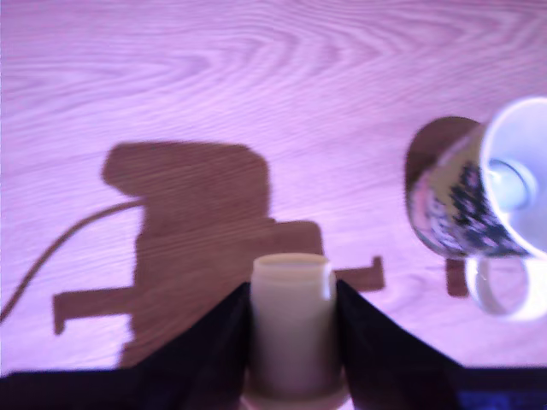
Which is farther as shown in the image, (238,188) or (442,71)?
(442,71)

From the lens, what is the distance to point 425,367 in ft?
0.243

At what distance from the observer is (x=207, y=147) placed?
0.767 ft

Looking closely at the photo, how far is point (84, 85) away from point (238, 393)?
200mm

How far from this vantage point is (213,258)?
8.74 inches

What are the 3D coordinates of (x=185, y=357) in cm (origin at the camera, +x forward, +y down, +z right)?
(8.2, 3.1, -1.9)

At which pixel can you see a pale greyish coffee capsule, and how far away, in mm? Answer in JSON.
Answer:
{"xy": [291, 321], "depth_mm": 104}

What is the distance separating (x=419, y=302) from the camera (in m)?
0.242

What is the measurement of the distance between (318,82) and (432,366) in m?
0.216

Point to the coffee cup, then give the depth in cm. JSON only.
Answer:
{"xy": [478, 200], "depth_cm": 18.3}

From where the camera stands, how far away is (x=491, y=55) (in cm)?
29.0

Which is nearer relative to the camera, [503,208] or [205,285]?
[205,285]

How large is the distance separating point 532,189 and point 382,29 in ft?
0.479

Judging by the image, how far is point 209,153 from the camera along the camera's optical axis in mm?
234

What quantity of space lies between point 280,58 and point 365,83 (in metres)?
0.060

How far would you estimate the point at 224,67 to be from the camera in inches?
9.68

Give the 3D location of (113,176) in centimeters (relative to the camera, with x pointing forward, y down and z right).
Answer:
(22.0, -1.8, -9.2)

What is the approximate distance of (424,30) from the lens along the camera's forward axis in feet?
0.925

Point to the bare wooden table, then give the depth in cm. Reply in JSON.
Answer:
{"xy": [256, 84], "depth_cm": 24.8}

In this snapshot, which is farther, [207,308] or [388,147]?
[388,147]
